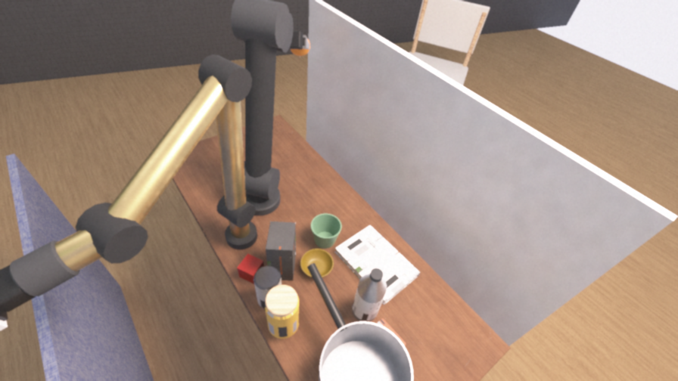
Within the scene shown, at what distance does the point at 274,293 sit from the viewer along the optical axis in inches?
31.29

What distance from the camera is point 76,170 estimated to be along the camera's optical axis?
2062 mm

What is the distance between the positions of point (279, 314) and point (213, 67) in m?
0.536

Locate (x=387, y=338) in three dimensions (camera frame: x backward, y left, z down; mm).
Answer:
(-811, -115, 349)

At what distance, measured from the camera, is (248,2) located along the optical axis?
80.1cm

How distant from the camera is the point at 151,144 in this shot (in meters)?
2.276

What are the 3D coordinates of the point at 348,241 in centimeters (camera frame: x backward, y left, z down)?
(-106.0, -2.9, 15.8)

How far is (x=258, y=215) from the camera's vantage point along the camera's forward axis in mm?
1116

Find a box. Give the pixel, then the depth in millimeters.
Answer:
(281, 248), 863 millimeters

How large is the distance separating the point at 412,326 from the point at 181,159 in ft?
2.315

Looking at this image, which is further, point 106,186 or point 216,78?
point 106,186

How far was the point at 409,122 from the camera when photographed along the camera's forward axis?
108.9cm

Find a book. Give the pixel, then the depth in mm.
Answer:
(380, 255), 1035 mm

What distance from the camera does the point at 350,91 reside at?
1.275m

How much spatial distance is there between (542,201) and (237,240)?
0.823 m

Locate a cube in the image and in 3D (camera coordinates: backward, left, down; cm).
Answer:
(249, 267), at (-93.8, 24.5, 21.2)

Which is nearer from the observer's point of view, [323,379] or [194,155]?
[323,379]

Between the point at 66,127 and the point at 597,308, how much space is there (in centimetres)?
335.6

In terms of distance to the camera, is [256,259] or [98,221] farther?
[256,259]

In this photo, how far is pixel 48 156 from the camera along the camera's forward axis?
2.121m

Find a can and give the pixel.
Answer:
[265, 282]
